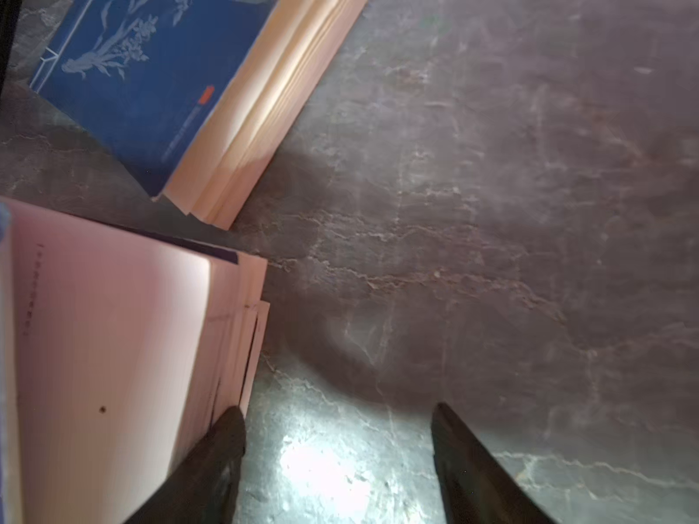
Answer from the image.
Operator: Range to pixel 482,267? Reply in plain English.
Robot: Pixel 482,267 sits about 0.125 m away.
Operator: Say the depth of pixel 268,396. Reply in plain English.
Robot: I'd say 0.133 m.
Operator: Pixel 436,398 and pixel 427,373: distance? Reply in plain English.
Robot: Around 0.010 m.
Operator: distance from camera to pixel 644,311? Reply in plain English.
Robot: Pixel 644,311 sits about 0.117 m away.
